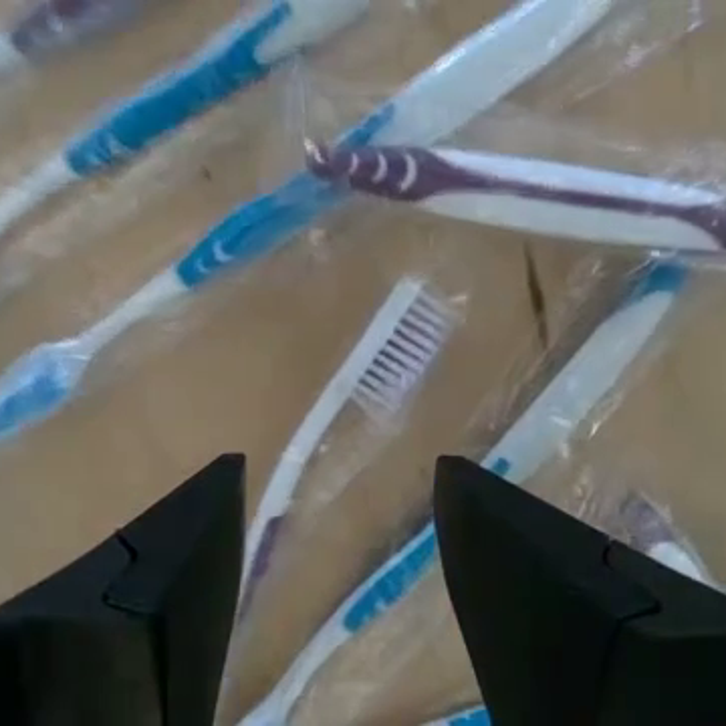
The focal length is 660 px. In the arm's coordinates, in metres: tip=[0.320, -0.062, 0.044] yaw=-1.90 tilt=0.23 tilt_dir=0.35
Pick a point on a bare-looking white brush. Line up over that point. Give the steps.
Bare-looking white brush: at (331, 404)
Going straight down, the gripper lands at: (349, 416)
Offset right in the image ~ -0.004 m
Offset up in the image ~ 0.003 m
Image right, in the arm's axes = (cos(yaw), sin(yaw)) = (cos(-1.90), sin(-1.90)) = (-0.323, -0.946)
Image up, in the arm's axes = (-sin(yaw), cos(yaw)) = (0.946, -0.323)
Move = offset right * image right + offset up * image up = -0.004 * (-0.323, -0.946) + 0.003 * (0.946, -0.323) = (0.004, 0.003) m
New position = tip + move = (0.320, -0.062) + (0.004, 0.003) = (0.324, -0.059) m
Distance to move = sqrt(0.004**2 + 0.003**2) = 0.005 m
Lined up before the move (within 0.02 m)? 0.005 < 0.02, so yes
